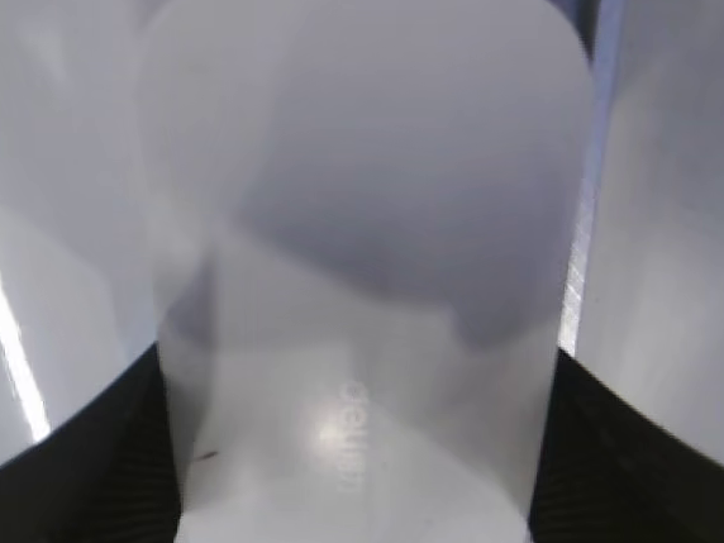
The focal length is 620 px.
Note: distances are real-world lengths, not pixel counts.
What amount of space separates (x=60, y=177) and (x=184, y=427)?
0.058 meters

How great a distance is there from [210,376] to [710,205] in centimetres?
11.2

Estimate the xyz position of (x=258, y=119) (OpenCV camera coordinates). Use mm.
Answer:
(-15, -21, 87)

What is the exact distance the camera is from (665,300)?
0.494ft

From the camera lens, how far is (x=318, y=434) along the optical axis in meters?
0.109

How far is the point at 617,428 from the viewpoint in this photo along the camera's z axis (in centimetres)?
8.4

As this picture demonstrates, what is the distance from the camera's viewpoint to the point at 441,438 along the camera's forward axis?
0.110 meters

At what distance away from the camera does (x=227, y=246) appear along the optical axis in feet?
0.309

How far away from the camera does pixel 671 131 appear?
12.9 centimetres

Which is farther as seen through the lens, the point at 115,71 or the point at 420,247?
the point at 115,71

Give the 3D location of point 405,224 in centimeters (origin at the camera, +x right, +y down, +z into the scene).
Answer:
(0.7, -0.7, 9.3)

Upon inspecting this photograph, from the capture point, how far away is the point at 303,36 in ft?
0.272

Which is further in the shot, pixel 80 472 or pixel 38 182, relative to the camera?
pixel 38 182

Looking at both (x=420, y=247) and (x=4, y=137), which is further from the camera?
(x=4, y=137)

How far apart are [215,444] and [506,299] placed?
0.184 ft

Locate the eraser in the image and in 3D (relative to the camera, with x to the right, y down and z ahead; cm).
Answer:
(356, 198), at (-0.1, -1.1, 9.1)

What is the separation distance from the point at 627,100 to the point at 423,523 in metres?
0.092

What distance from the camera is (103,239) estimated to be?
0.131 metres
